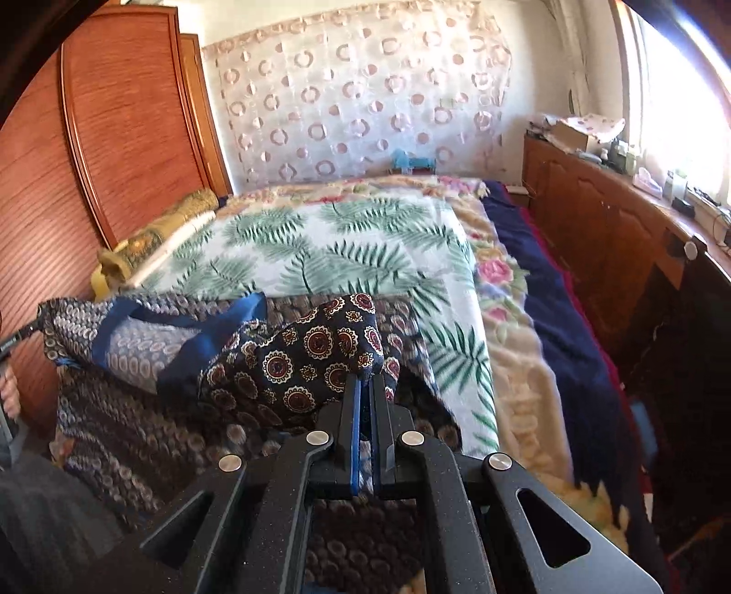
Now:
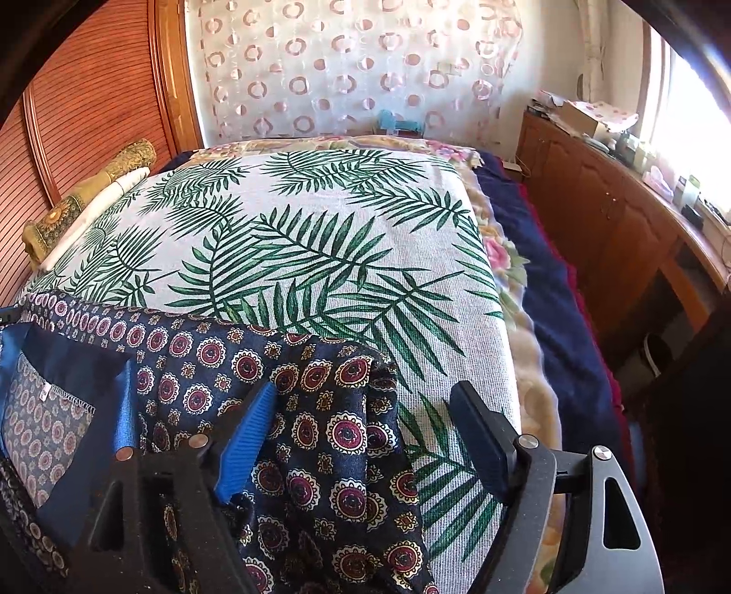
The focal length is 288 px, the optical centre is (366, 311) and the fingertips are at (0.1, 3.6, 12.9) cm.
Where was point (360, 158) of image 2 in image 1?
[386, 207]
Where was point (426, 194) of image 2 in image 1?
[431, 228]
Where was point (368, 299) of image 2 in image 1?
[400, 286]
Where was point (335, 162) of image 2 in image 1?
[368, 210]
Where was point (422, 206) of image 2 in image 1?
[428, 237]
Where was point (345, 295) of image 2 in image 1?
[387, 285]
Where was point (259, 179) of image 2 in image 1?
[318, 224]
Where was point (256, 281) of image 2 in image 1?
[336, 282]
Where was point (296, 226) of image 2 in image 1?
[352, 252]
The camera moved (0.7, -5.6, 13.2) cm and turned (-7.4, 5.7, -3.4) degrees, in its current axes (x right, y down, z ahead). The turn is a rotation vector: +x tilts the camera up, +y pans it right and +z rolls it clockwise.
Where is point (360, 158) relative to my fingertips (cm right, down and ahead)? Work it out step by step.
In image 1: (386, 207)
Lens distortion: too large to triangulate
Depth by eye ≈ 29.5 cm
Right of the camera ≈ -0.7 cm
Down from the camera ≈ -17.5 cm
Offset = (right, down, depth) − fingertips = (-0.7, -17.5, 29.5) − (0.1, 3.6, 12.9) = (-0.8, -21.1, 16.6) cm
Between the fingers? no
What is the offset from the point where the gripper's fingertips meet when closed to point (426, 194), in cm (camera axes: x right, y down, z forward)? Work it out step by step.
In image 1: (431, 228)
Lens distortion: small
With the camera's turn undone = (431, 228) rotated by (7.4, -5.7, 3.4) degrees = (410, 191)
Parallax in x = 410 − 426 = -16 px
Pixels from centre = 410 − 366 = 44 px
Depth = (focal length × move right − pixels from centre × move ahead) / parallax = (288 × 0.7 − 44 × 13.2) / (-16) = (201.6 − 580.8) / (-16) = -379.2 / (-16) = 23.7 cm
Right of the camera ≈ 5.4 cm
Down from the camera ≈ -10.5 cm
Offset = (right, down, depth) − fingertips = (5.4, -10.5, 23.7) − (0.1, 3.6, 12.9) = (5.3, -14.1, 10.8) cm
Between the fingers? no
